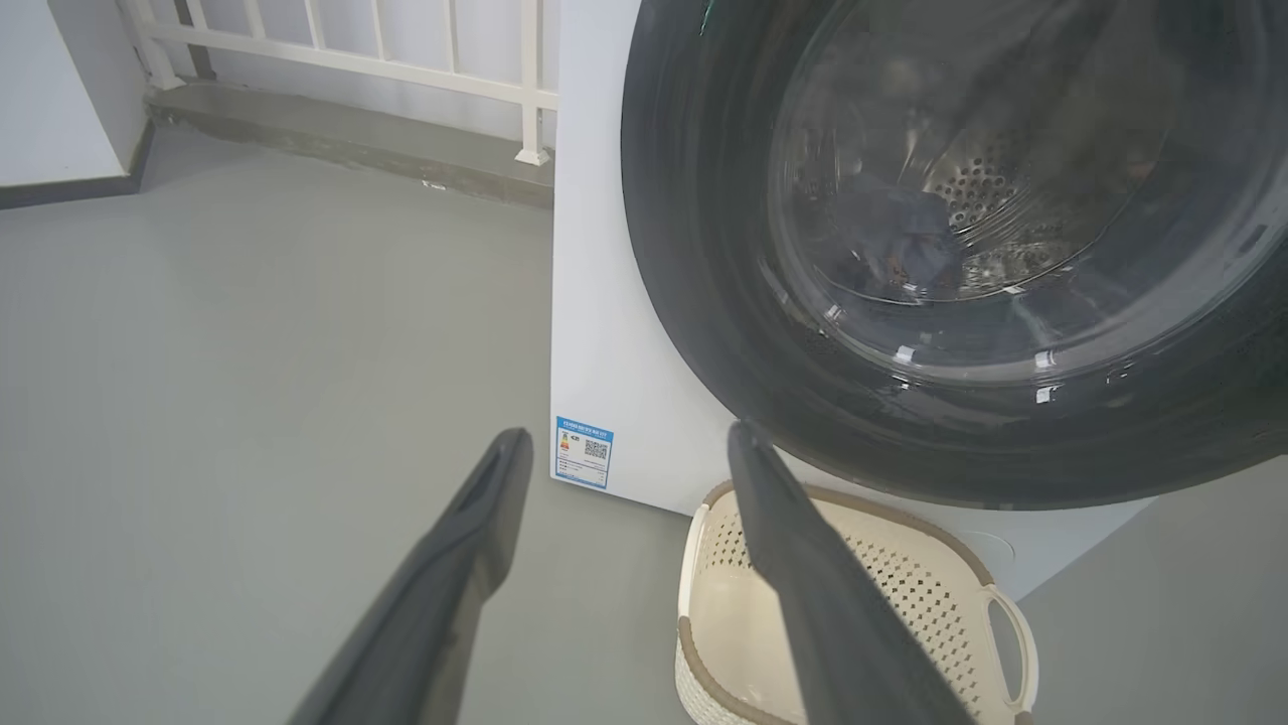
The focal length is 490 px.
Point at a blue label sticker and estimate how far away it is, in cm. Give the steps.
Pixel: (584, 453)
Edge pixels: (557, 450), (610, 457)
Size in the image = √((610 - 557)² + (457 - 450)²) = 53 px
Actual size ≈ 6.2 cm
Depth = focal length × actual size / size in the image = 490 × 6.2 / 53 = 57.3 cm
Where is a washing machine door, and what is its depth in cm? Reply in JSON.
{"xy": [695, 332], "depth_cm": 37.5}
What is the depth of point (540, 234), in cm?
108.7
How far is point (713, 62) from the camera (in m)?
0.276
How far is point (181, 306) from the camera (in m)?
0.778
